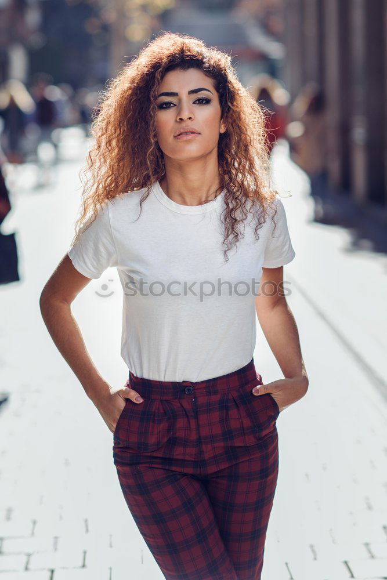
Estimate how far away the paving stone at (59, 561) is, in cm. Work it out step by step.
Edges: (25, 561), (86, 559)
Actual size ~ 26.3 cm
Size in pixels = sqrt((86 - 25)**2 + (561 - 559)**2) = 61 px
Focal length ~ 1590 px
Distance from the camera = focal length * actual size / size in pixels = 1590 * 26.3 / 61 = 685.5 cm
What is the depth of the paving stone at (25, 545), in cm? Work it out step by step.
Edges: (0, 546), (57, 546)
Actual size ~ 25.7 cm
Size in pixels = 57 - 0 = 57 px
Distance from the camera = focal length * actual size / size in pixels = 1590 * 25.7 / 57 = 716.9 cm
